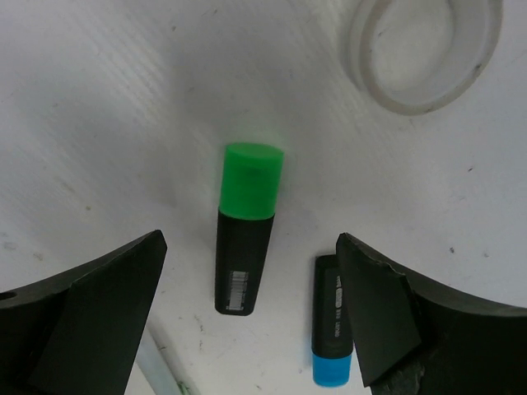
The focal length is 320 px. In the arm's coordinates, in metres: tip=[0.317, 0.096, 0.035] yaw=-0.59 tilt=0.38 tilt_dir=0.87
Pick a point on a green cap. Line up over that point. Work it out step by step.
Green cap: at (251, 181)
Where the gripper would land: (250, 231)
Error right in the picture: about 0.001 m
Error up in the picture: about 0.026 m
Picture right, in the arm's axes = (cos(yaw), sin(yaw)) = (cos(-0.59), sin(-0.59)) = (0.831, -0.556)
Picture up, in the arm's axes = (-sin(yaw), cos(yaw)) = (0.556, 0.831)
Move = error right * picture right + error up * picture up = 0.001 * (0.831, -0.556) + 0.026 * (0.556, 0.831) = (0.015, 0.021) m
Goal = tip + move = (0.317, 0.096) + (0.015, 0.021) = (0.332, 0.117) m
Length of the move = sqrt(0.015^2 + 0.021^2) = 0.026 m
Lined up before the move (within 0.02 m)? 0.026 >= 0.02, so no
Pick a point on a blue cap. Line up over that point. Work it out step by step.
Blue cap: at (332, 370)
Where the gripper would land: (250, 231)
Error right in the picture: about 0.053 m
Error up in the picture: about -0.115 m
Picture right, in the arm's axes = (cos(yaw), sin(yaw)) = (cos(-0.59), sin(-0.59)) = (0.831, -0.556)
Picture up, in the arm's axes = (-sin(yaw), cos(yaw)) = (0.556, 0.831)
Move = error right * picture right + error up * picture up = 0.053 * (0.831, -0.556) + (-0.115) * (0.556, 0.831) = (-0.020, -0.125) m
Goal = tip + move = (0.317, 0.096) + (-0.020, -0.125) = (0.297, -0.029) m
Length of the move = sqrt((-0.020)^2 + (-0.125)^2) = 0.127 m
Lined up before the move (within 0.02 m)? 0.127 >= 0.02, so no
